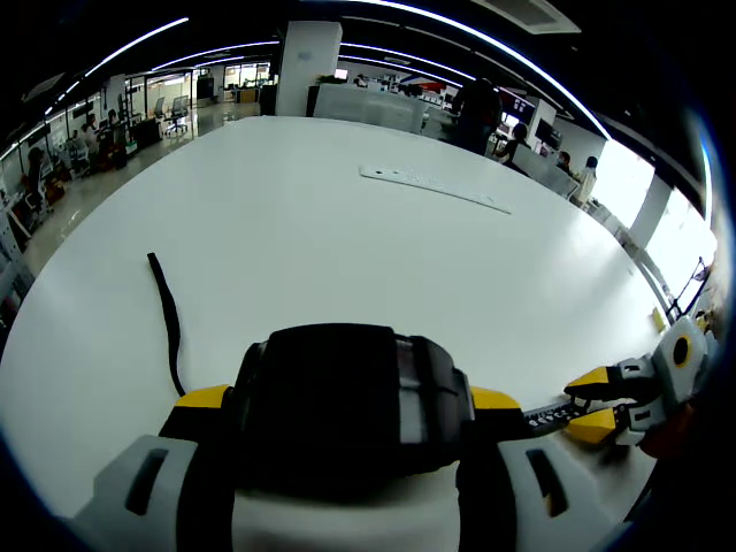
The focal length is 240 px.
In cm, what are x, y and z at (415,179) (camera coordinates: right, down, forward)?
(10.1, -17.5, 39.1)

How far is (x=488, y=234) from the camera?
0.304 metres

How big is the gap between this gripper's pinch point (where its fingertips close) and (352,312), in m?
0.066

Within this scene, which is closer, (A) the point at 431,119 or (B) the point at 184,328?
(B) the point at 184,328

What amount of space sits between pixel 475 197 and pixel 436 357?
1.397ft

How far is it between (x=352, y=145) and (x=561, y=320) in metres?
0.525

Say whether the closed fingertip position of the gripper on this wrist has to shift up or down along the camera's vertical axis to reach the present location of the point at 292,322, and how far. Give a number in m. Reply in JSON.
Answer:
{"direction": "up", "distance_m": 0.030}

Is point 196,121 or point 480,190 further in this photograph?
point 196,121

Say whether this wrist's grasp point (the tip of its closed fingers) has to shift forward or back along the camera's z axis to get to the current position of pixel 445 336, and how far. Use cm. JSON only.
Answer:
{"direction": "forward", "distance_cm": 5.3}

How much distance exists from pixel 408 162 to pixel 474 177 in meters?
0.188

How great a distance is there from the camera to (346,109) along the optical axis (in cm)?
79.4

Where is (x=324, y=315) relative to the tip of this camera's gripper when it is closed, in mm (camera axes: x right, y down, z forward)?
(-26, -34, 49)

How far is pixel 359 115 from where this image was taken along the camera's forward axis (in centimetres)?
80.6

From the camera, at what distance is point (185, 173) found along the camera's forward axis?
30.0cm

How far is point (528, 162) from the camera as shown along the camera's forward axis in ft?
4.055

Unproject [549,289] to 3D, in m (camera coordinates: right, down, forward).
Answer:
(0.248, 0.012, 0.243)

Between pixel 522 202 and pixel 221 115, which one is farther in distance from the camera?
pixel 221 115

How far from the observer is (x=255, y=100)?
12.584ft

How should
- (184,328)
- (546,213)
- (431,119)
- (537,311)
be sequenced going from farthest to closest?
(431,119) → (546,213) → (537,311) → (184,328)

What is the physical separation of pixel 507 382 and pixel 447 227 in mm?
203

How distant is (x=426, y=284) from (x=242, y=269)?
0.155 meters

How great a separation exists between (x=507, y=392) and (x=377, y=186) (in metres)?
0.307

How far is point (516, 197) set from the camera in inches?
20.04

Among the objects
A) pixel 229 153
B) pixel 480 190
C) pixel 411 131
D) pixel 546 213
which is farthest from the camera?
pixel 411 131

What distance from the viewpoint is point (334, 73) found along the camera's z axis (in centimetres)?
360.4

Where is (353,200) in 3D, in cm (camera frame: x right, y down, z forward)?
(-0.6, -9.8, 29.0)

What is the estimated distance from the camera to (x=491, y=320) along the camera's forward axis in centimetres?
18.8
